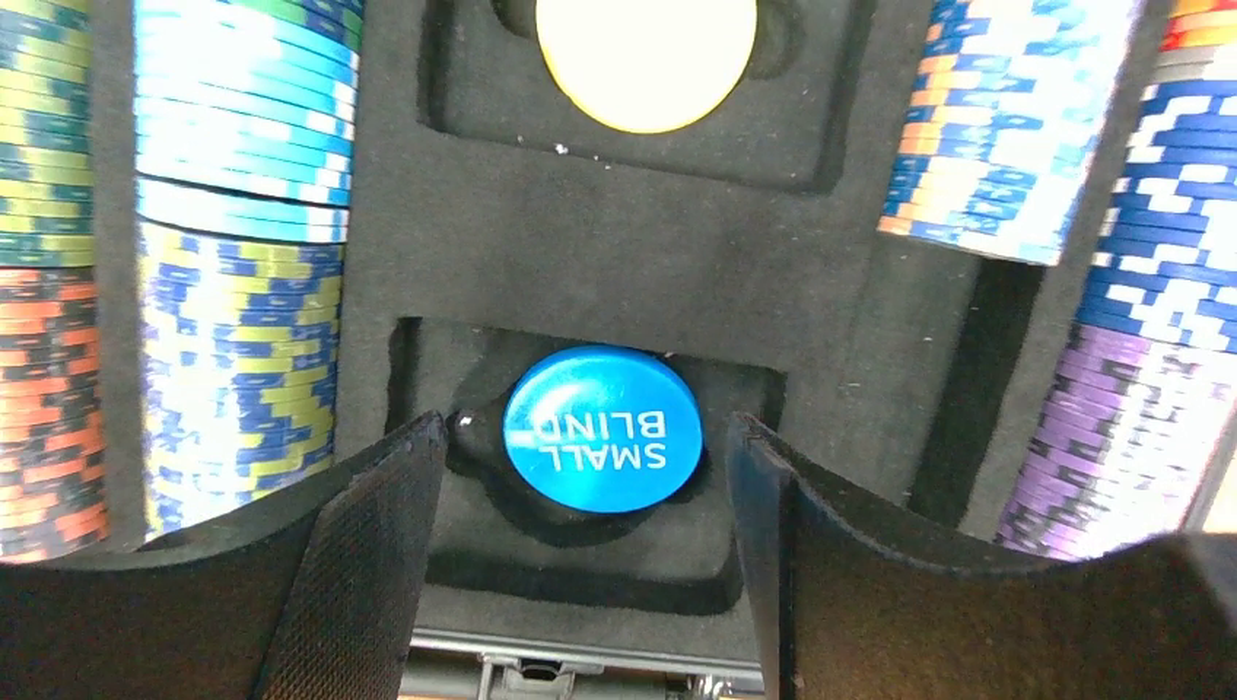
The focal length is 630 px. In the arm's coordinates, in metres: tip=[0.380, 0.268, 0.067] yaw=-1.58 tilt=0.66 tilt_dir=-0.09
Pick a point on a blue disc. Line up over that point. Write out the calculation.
Blue disc: pixel (603, 430)
Going straight down, the gripper lands at: (587, 422)
Offset right in the image ≈ 0.004 m
Offset up in the image ≈ -0.002 m
Image right, in the arm's axes = (cos(yaw), sin(yaw)) = (cos(-1.58), sin(-1.58)) = (-0.009, -1.000)
Image up, in the arm's axes = (-sin(yaw), cos(yaw)) = (1.000, -0.009)
Move = offset right × image right + offset up × image up = 0.004 × (-0.009, -1.000) + (-0.002) × (1.000, -0.009) = (-0.002, -0.004) m
New position = tip + move = (0.380, 0.268) + (-0.002, -0.004) = (0.378, 0.264) m
Length of the move = √((-0.002)² + (-0.004)²) = 0.004 m
Already lined up (within 0.02 m)? 0.004 < 0.02, so yes
